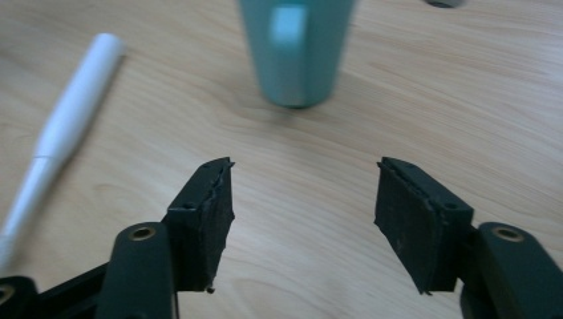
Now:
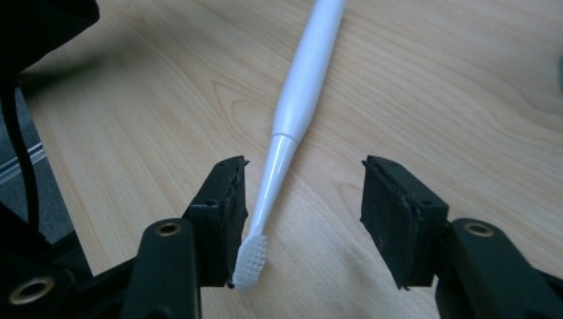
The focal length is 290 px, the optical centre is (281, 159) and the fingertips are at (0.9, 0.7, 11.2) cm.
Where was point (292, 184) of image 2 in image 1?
[55, 193]
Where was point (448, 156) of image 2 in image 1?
[179, 149]
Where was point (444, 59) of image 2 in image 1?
[192, 79]
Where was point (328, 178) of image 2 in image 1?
[89, 183]
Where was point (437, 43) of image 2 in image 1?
[191, 67]
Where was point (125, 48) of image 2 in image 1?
out of view
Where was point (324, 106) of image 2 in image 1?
[95, 129]
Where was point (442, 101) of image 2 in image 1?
[184, 110]
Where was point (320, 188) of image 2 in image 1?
[81, 191]
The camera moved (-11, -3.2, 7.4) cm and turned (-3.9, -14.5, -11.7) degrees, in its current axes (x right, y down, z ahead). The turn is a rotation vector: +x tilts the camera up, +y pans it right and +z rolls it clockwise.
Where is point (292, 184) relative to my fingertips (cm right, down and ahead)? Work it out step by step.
Same point in image 1: (55, 193)
Lens distortion: small
With the camera's turn undone = (55, 193) rotated by (3.9, 14.5, 11.7) degrees = (155, 137)
Parallax in x = 155 - 292 = -137 px
Pixels from centre = 155 - 281 = -126 px
Depth = (focal length * move right - pixels from centre * move ahead) / parallax = (290 * (-11) - (-126) * 7.4) / (-137) = (-3190 - (-932.4)) / (-137) = -2257.6 / (-137) = 16.5 cm
Right of the camera = (x - centre x) * depth / focal length = (292 - 281) * 16.5 / 290 = 0.6 cm
Down from the camera = (y - centre y) * depth / focal length = (184 - 159) * 16.5 / 290 = 1.4 cm
Offset = (right, down, depth) - fingertips = (0.6, 1.4, 16.5) - (0.9, 0.7, 11.2) = (-0.3, 0.7, 5.3) cm
Would closing now pinch that exact spot? no
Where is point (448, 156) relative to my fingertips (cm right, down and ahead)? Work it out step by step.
Same point in image 1: (179, 149)
Lens distortion: small
With the camera's turn undone = (179, 149) rotated by (3.9, 14.5, 11.7) degrees = (261, 118)
Parallax in x = 261 - 448 = -187 px
Pixels from centre = 261 - 281 = -20 px
Depth = (focal length * move right - pixels from centre * move ahead) / parallax = (290 * (-11) - (-20) * 7.4) / (-187) = (-3190 - (-148)) / (-187) = -3042 / (-187) = 16.3 cm
Right of the camera = (x - centre x) * depth / focal length = (448 - 281) * 16.3 / 290 = 9.4 cm
Down from the camera = (y - centre y) * depth / focal length = (156 - 159) * 16.3 / 290 = -0.2 cm
Offset = (right, down, depth) - fingertips = (9.4, -0.2, 16.3) - (0.9, 0.7, 11.2) = (8.5, -0.9, 5.1) cm
Would closing now pinch that exact spot? no
